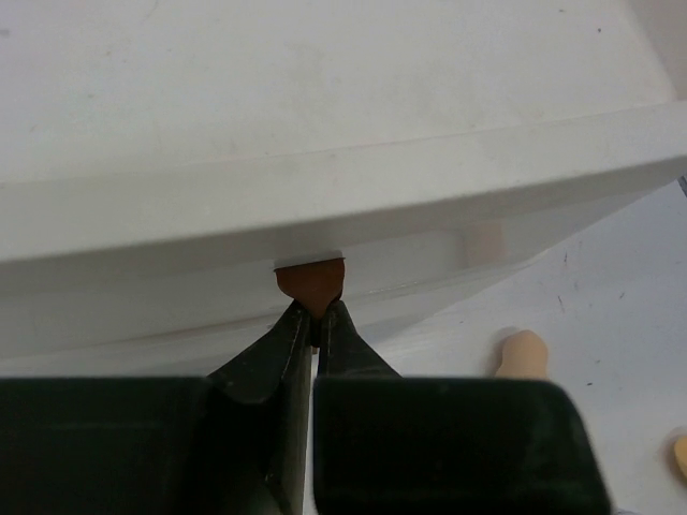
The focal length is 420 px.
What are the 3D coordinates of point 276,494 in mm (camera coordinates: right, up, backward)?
(-10, -38, -68)

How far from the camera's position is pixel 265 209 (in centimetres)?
8.6

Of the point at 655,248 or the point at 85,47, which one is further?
the point at 655,248

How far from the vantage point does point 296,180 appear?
0.291ft

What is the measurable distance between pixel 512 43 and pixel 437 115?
3.9 cm

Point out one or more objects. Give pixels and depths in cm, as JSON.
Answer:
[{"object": "brown handle", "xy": [309, 281], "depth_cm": 12.1}]

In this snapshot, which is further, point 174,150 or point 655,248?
point 655,248

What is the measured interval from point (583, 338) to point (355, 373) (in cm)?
35.3

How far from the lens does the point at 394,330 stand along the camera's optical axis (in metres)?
0.339

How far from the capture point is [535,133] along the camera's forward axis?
0.341 feet

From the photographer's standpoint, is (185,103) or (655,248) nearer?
(185,103)

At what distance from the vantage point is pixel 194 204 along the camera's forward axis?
84 mm

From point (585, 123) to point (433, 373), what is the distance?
0.845 ft

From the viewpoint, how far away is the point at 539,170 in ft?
0.333

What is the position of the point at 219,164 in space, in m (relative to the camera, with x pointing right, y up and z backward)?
(-0.024, 0.020, -0.086)

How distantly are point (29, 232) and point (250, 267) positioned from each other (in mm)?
48

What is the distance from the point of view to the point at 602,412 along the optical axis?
0.342 meters

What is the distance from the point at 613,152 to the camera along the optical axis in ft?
0.349
